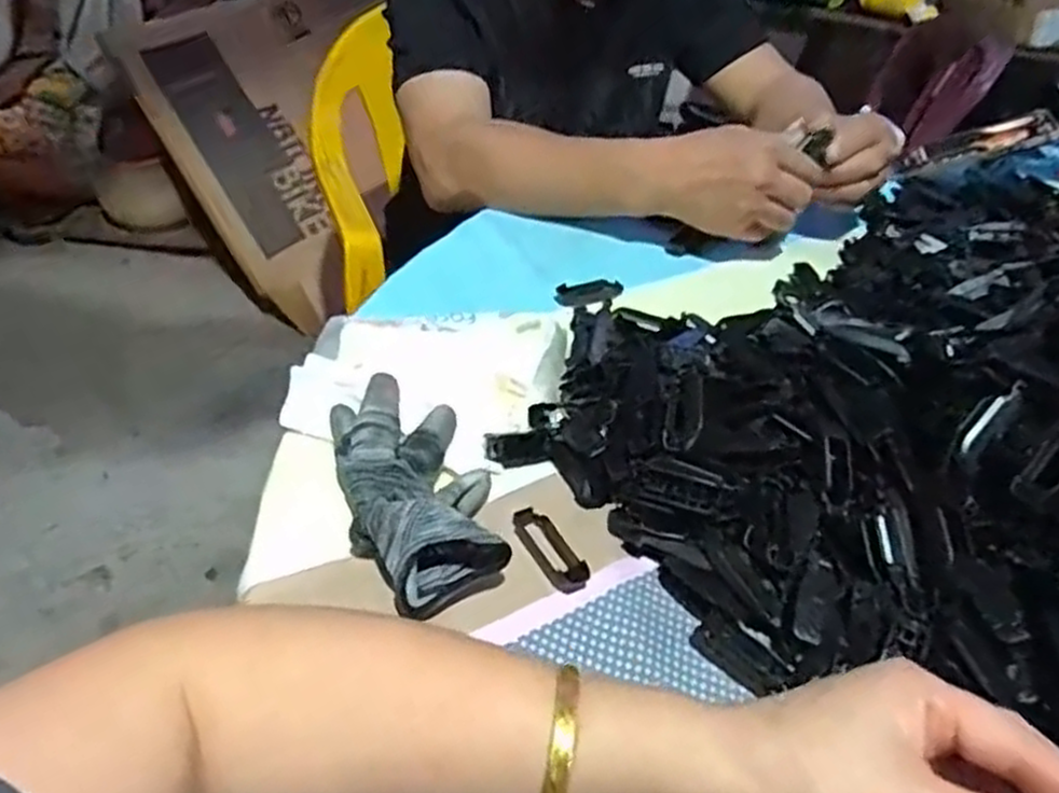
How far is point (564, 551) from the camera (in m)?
0.416
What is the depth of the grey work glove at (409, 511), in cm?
41.7
